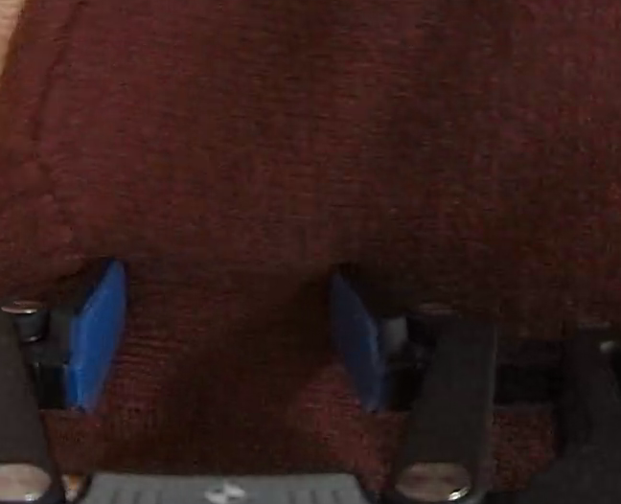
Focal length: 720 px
What's the z-distance of the dark red knitted sweater at (574, 88) from the camera in m? A rough figure will do. Don't guess: give "none" if it isn't shown. -> 0.14 metres.
Estimate the distance between the camera and the surface at (321, 148). Measure in m. A rough figure will do. -> 0.15 metres.
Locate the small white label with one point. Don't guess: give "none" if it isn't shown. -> none
